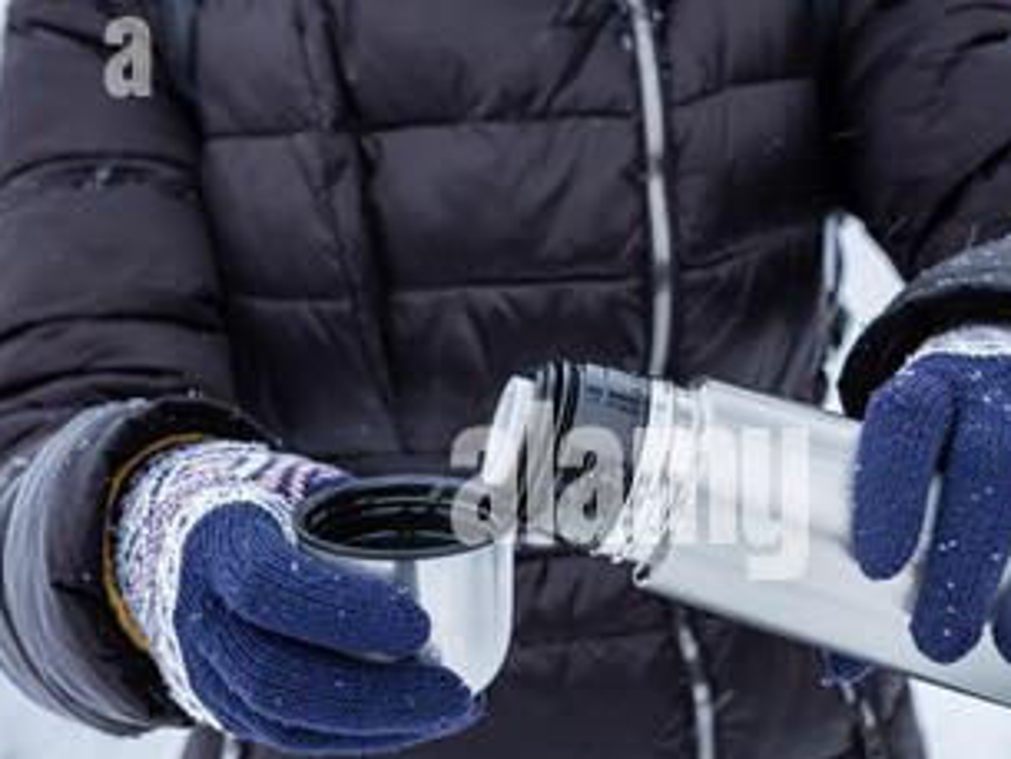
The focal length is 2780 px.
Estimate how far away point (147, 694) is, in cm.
104.2
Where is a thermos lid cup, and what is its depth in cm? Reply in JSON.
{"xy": [425, 561], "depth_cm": 95.0}
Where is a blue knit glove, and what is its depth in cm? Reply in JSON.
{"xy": [273, 611], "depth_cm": 95.5}
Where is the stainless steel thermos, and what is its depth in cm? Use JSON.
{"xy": [800, 571], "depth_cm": 96.8}
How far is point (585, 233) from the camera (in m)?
1.17
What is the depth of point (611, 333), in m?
1.18
